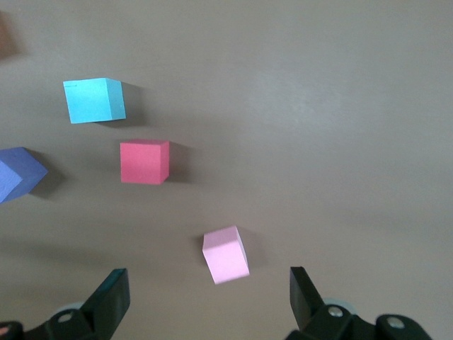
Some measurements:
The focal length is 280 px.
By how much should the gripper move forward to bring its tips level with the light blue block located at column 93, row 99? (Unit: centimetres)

24.1

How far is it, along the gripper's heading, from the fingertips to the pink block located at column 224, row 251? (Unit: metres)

0.258

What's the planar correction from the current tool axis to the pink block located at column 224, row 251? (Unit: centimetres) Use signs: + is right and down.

0.7, 9.8

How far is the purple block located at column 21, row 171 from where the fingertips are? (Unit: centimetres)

39.9

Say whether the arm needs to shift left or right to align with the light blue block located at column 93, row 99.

left

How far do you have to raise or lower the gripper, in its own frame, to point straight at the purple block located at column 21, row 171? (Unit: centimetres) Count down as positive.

-2.9

